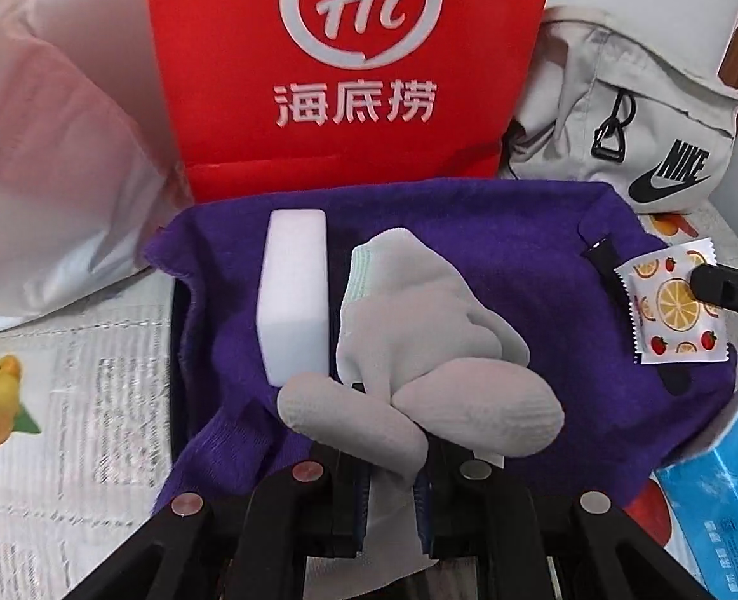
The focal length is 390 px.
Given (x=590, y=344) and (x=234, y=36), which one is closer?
(x=234, y=36)

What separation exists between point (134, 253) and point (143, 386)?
0.274ft

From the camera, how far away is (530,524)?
0.06 metres

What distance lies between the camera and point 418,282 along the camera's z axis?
13.6 cm

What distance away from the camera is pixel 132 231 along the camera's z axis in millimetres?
212

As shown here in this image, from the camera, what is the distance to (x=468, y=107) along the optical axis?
0.733 feet

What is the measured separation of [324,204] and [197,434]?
0.507ft

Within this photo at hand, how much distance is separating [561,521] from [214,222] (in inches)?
8.98

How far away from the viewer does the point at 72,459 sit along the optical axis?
0.16 meters

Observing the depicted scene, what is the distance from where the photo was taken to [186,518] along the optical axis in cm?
6.3

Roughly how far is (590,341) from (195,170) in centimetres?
28.4

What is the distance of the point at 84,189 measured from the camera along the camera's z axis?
0.17 meters

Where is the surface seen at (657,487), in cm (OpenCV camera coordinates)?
(17.5, 11.7, 17.1)

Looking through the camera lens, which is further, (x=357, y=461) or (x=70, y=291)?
(x=70, y=291)

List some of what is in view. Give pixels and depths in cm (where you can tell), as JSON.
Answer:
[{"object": "red paper bag", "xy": [356, 14], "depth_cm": 16.4}, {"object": "grey glove", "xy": [426, 338], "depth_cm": 11.4}, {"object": "small fruit-print packet", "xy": [674, 300], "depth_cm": 16.4}, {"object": "white foam block", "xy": [293, 293], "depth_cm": 16.6}, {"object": "purple cloth", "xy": [521, 262], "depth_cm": 26.4}, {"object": "white plastic bag", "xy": [13, 128]}]

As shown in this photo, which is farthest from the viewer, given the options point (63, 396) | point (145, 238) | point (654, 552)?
point (145, 238)

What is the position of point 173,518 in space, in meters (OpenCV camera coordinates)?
(-0.040, 0.044, 0.063)

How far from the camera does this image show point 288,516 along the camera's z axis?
6.5cm
